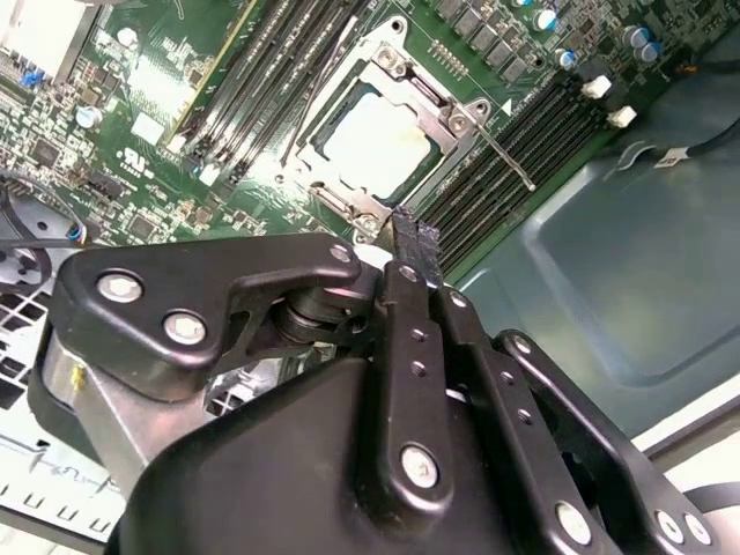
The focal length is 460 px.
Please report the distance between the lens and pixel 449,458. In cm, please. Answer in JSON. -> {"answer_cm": 6.7}
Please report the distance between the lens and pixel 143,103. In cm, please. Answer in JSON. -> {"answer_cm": 22.4}
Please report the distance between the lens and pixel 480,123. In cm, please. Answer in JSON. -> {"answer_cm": 22.8}
